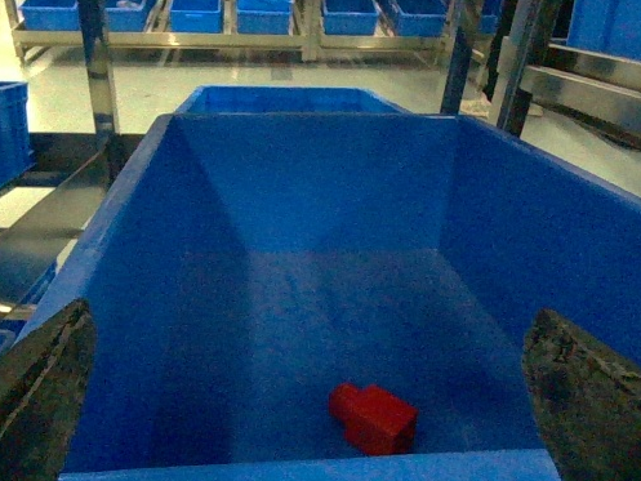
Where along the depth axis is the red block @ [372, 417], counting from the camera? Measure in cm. 34.2 centimetres
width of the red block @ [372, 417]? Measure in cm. 4.4 centimetres
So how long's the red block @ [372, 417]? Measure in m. 0.063 metres
